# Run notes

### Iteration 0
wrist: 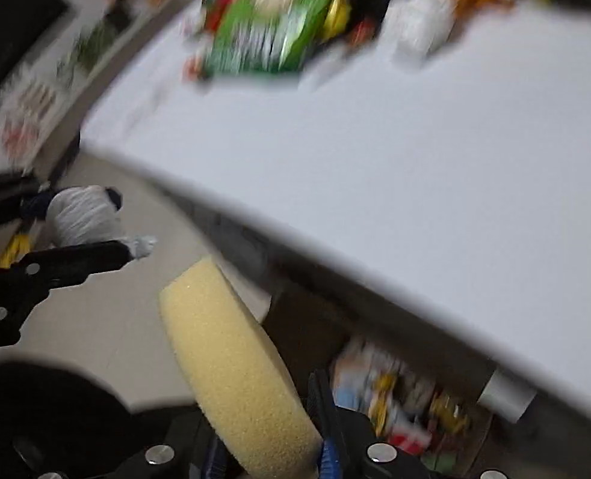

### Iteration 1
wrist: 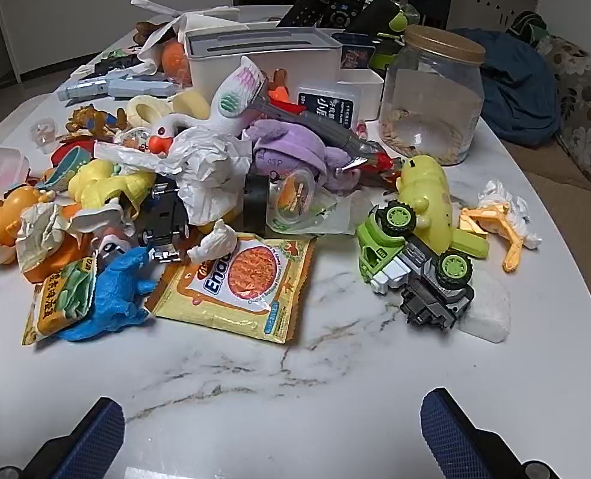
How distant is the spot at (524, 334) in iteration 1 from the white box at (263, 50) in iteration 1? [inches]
around 14.7 inches

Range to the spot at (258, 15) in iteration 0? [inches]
around 10.8 inches

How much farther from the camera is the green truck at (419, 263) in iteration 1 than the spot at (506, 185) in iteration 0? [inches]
3.8 inches

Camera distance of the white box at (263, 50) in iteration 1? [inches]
around 14.6 inches

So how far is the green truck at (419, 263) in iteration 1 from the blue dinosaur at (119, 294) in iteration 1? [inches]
around 8.3 inches

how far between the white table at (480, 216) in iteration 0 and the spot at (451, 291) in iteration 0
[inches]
around 1.5 inches

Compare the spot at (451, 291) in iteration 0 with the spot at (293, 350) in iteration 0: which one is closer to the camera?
the spot at (451, 291) in iteration 0

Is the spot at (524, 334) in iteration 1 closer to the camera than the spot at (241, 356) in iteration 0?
no

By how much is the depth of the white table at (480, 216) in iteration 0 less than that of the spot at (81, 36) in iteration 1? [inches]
104.1 inches

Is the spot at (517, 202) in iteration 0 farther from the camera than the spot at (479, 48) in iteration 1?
no

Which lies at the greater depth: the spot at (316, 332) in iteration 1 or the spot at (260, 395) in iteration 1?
the spot at (316, 332) in iteration 1

